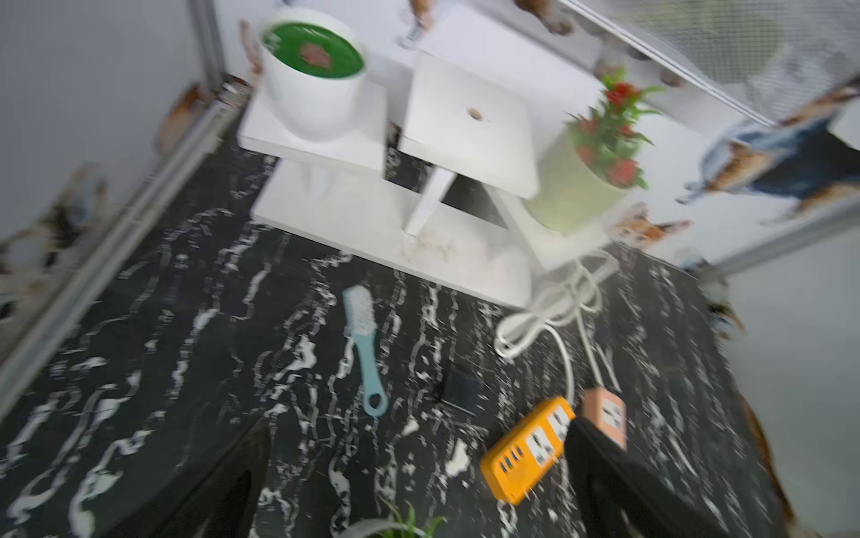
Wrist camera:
> Guess the length of the orange power strip @ (521, 458). [cm] Roughly is fine. Format: JSON
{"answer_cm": 16}
